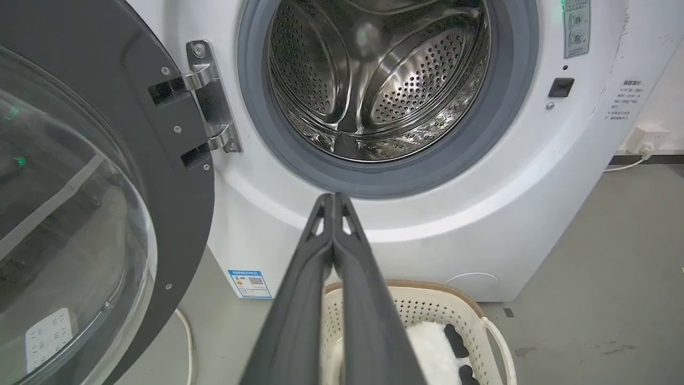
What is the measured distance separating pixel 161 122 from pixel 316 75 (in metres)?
0.23

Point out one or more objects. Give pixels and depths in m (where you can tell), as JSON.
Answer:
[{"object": "washing machine", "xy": [534, 203], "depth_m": 0.375}, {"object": "cream basket", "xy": [428, 302], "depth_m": 0.489}, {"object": "empty steel drum", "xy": [374, 80]}]

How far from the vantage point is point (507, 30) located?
26.5cm

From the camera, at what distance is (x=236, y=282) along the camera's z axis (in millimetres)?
560

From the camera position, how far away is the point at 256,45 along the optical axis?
0.29 meters

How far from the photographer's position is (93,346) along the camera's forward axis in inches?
9.16

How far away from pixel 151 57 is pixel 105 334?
0.26 m

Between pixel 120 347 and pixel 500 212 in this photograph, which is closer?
pixel 120 347

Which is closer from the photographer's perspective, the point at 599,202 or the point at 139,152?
the point at 139,152

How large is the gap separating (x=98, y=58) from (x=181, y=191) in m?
0.15

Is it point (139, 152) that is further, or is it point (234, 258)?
point (234, 258)

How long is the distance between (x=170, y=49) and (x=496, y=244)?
0.54 meters

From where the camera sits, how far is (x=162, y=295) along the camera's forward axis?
0.31m

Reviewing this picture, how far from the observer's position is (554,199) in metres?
0.37

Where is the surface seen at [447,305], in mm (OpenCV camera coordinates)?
(199, 221, 474)

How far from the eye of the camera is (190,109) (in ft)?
0.92

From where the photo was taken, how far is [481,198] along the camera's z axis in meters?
0.40

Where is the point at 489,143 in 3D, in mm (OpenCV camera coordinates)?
(200, -56, 342)
